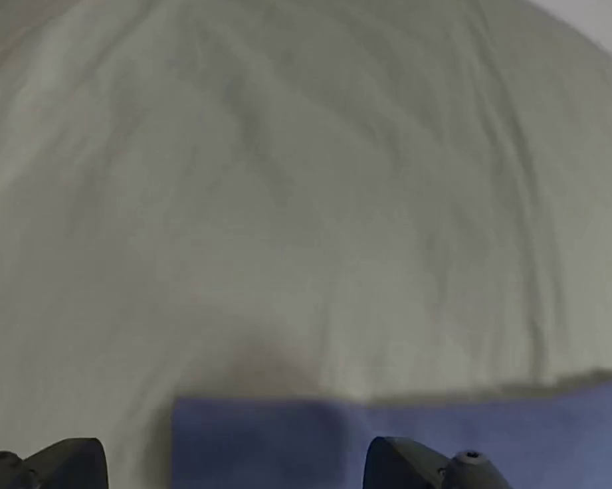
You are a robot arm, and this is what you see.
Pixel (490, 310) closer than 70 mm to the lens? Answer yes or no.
no

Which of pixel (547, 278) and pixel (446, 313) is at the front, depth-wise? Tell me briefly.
Going with pixel (446, 313).

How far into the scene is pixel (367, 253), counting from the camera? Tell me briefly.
About 164 mm from the camera.

